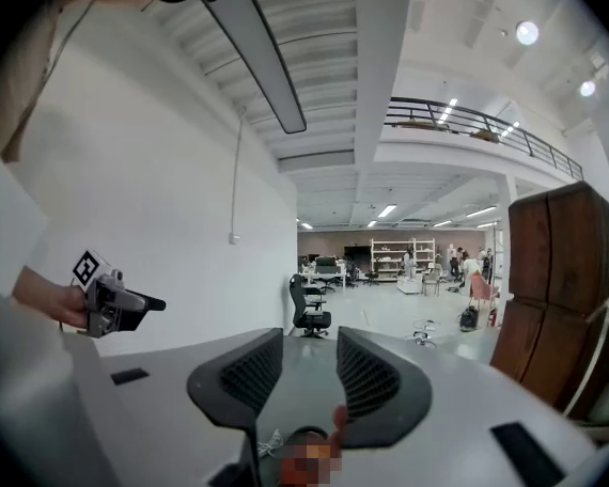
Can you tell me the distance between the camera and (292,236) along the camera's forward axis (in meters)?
2.98

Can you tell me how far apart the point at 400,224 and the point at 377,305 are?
8.551ft

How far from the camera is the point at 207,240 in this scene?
3.516ft

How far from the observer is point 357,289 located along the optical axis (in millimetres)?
5018

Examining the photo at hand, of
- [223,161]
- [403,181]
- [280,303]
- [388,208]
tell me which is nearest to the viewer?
[223,161]

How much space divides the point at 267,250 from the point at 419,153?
2431 millimetres

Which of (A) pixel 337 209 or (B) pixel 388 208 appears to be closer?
(B) pixel 388 208

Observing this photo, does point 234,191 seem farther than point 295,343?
No

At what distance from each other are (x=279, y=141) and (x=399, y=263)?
4787mm

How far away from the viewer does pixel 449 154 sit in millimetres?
1619

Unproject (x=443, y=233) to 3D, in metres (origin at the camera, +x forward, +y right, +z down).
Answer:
(4.185, 4.503, -0.375)

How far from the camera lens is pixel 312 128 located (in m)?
1.69

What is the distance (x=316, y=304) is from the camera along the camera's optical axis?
272.5 centimetres

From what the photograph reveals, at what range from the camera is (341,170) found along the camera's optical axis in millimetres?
2632

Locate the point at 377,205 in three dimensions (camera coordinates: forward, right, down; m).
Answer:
(3.836, 1.861, -0.985)

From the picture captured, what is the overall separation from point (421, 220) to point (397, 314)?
3.22 m

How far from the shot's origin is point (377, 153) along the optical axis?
1.89 m

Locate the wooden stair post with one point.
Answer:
(553, 291)
